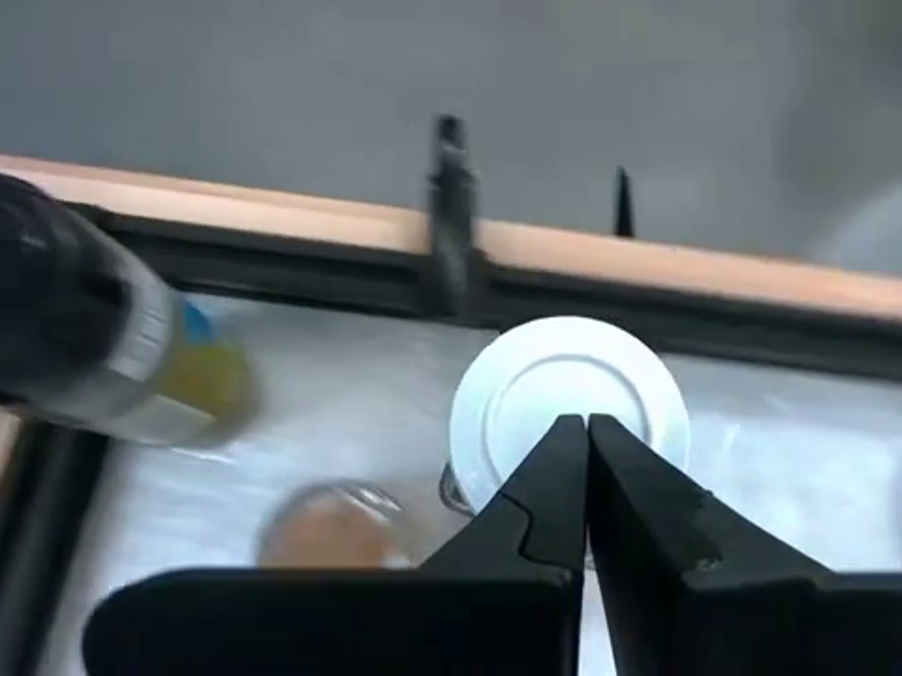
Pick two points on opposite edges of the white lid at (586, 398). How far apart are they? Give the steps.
Physical span ≈ 4.2 cm
Edge pixels: (449, 429), (673, 380)
Apparent span = √((673 − 449)² + (429 − 380)²) = 229 px
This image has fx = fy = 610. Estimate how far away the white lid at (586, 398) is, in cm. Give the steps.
Depth = focal length × physical span / apparent span = 610 × 4.2 / 229 = 11.2 cm
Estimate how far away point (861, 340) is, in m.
0.215
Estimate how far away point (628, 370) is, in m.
0.112
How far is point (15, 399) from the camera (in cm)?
12.9
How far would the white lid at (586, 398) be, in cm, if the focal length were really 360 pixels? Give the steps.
Depth = focal length × physical span / apparent span = 360 × 4.2 / 229 = 6.6 cm
